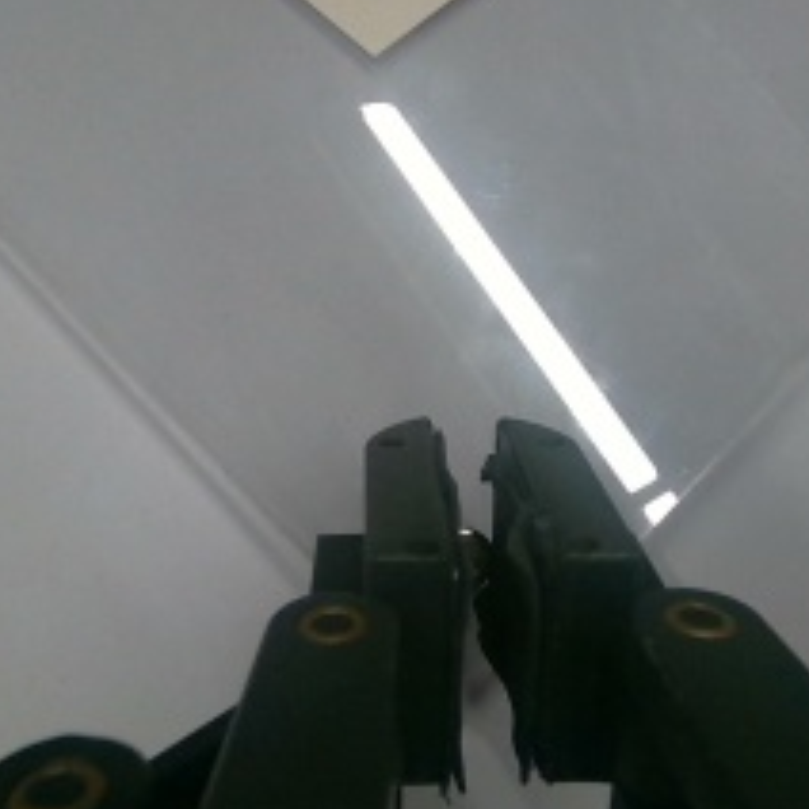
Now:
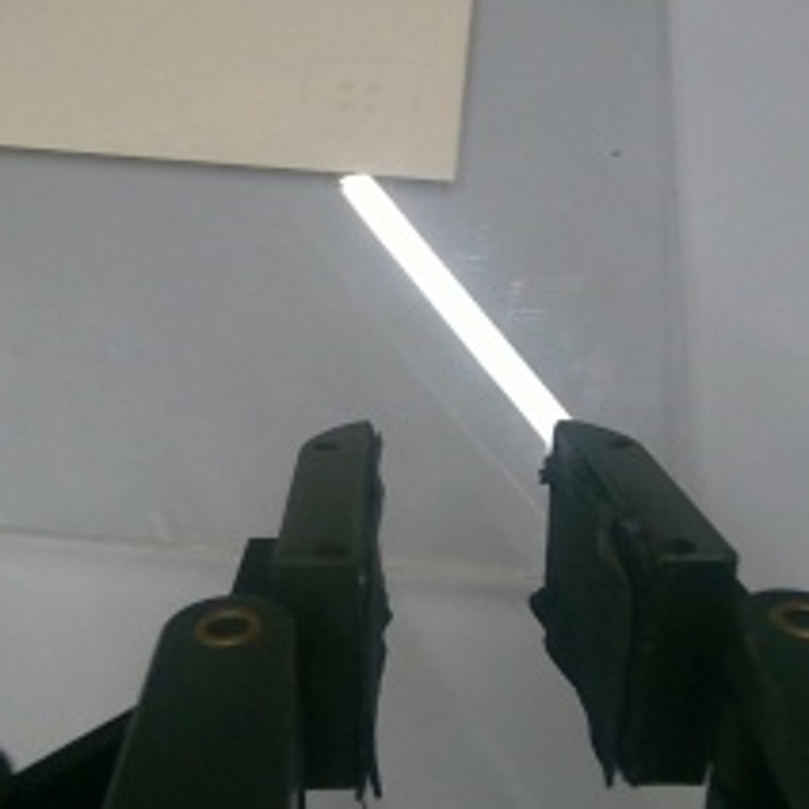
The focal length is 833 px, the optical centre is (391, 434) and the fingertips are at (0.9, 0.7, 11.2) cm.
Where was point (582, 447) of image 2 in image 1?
[517, 446]
